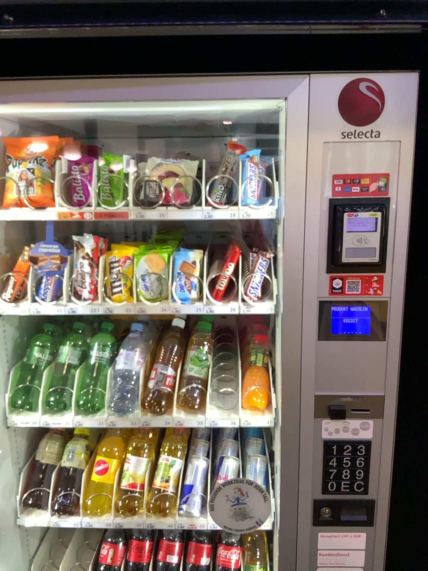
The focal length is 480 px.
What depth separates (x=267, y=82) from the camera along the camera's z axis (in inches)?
31.8

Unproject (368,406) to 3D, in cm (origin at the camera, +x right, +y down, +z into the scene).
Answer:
(30, 24, 92)

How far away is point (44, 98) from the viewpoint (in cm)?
83

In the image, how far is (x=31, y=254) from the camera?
1.08 m

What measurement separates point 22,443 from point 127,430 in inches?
10.9

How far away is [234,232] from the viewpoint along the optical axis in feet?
4.11

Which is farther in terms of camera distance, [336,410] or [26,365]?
[26,365]

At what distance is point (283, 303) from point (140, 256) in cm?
38

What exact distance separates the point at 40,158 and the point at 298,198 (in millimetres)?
604

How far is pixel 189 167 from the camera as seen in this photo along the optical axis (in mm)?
1057

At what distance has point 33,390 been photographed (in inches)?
45.0

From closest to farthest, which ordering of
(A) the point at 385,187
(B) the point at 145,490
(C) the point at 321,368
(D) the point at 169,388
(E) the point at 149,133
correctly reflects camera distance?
(A) the point at 385,187
(C) the point at 321,368
(D) the point at 169,388
(B) the point at 145,490
(E) the point at 149,133

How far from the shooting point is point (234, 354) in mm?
1444

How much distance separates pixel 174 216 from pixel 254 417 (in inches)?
19.6

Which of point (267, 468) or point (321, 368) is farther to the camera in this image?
point (267, 468)

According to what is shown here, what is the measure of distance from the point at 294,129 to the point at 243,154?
0.51 ft

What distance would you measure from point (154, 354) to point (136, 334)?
4.6 inches

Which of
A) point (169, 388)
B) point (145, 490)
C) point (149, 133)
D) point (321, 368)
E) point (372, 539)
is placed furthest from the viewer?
point (149, 133)

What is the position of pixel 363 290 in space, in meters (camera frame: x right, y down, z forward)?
(0.27, 0.02, 0.88)

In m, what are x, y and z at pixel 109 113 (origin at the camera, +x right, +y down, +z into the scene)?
(-0.22, -0.35, 1.03)

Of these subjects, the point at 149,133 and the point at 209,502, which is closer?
the point at 209,502

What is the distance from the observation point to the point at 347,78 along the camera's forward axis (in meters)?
0.81

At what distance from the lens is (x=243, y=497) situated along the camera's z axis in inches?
39.3
